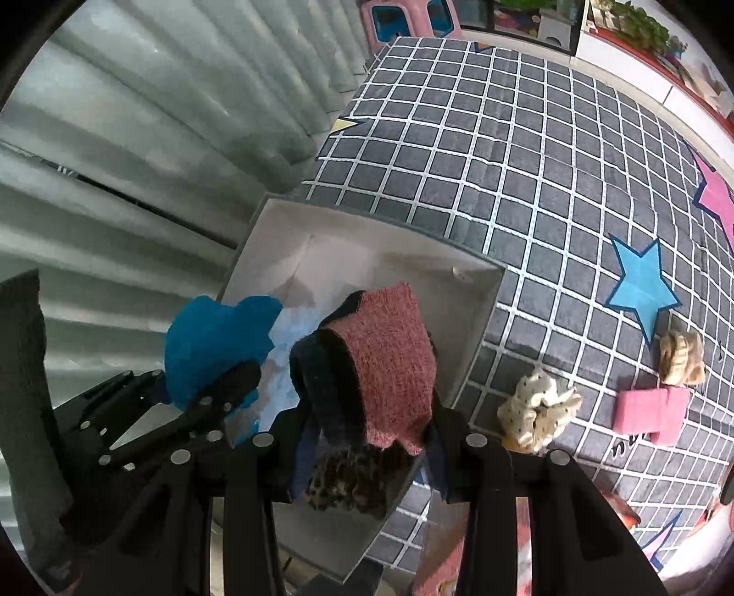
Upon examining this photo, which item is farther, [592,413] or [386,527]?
[386,527]

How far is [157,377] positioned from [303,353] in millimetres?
116

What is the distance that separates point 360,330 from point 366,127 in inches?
12.82

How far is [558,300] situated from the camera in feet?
0.76

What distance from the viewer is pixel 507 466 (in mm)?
61

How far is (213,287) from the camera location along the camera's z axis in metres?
0.81

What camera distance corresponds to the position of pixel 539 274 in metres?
0.24

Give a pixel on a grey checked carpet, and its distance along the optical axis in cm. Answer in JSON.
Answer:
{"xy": [504, 160], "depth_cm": 25.7}

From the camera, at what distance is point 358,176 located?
300 millimetres

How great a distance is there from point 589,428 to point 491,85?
0.44m

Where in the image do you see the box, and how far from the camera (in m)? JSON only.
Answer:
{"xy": [376, 256], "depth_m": 0.276}

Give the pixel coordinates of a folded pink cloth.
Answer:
(651, 412)

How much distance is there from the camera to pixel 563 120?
0.24 metres

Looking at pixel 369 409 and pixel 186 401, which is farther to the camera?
pixel 186 401

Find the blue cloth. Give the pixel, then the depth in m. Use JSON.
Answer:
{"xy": [211, 344], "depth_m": 0.137}

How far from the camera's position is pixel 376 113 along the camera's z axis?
30.6 centimetres

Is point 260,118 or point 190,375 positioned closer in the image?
point 190,375

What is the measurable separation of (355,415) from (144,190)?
0.72m

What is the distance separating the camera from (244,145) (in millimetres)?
677

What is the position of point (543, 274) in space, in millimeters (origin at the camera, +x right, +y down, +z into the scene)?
(169, -37, 237)

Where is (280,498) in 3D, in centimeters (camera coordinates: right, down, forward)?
(-2.5, 5.1, 6.3)
